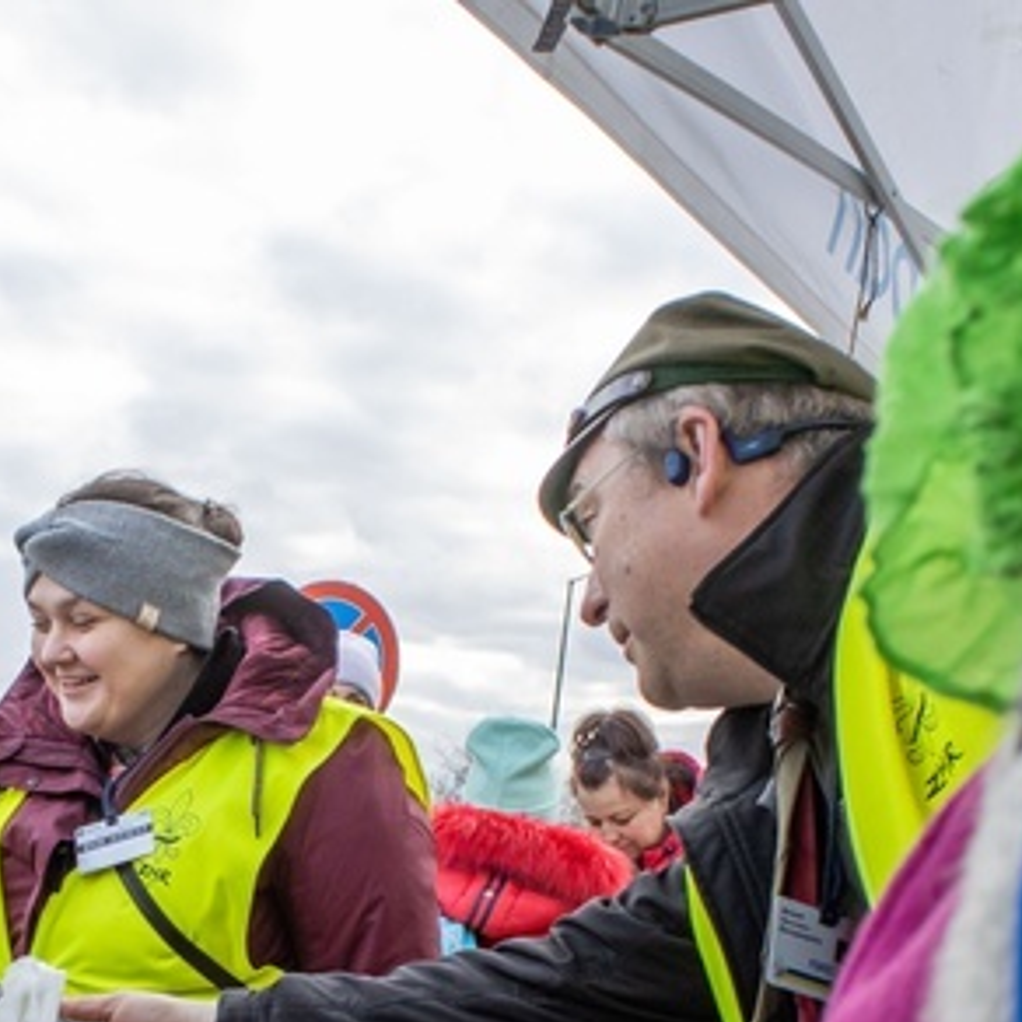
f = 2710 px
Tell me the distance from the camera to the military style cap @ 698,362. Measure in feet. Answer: 6.6
